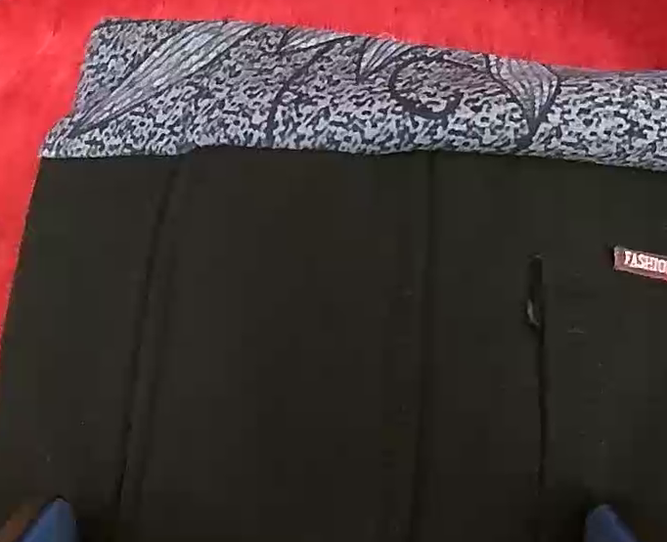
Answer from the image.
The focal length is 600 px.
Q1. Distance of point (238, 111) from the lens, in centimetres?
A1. 13.9 centimetres

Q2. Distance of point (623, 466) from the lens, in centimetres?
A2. 10.7 centimetres

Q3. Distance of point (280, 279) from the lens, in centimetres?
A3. 12.7 centimetres

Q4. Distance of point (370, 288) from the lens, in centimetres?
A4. 12.6 centimetres

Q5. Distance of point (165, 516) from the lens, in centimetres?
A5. 10.6 centimetres

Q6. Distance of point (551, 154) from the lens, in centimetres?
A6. 13.6 centimetres

